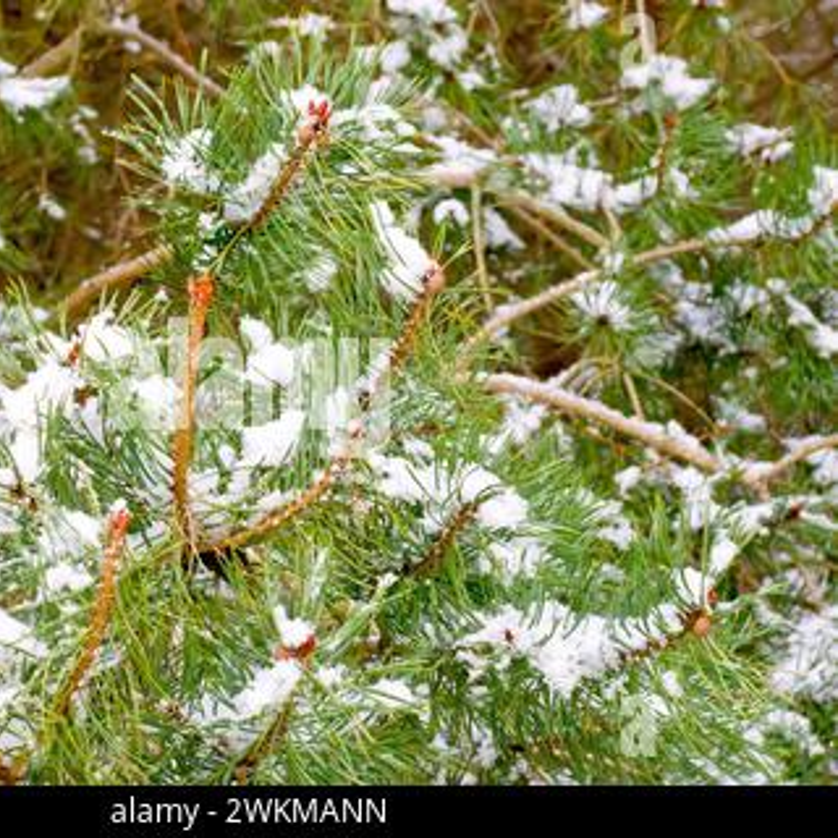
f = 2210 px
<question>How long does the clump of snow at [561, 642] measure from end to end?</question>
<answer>about 3.7 inches</answer>
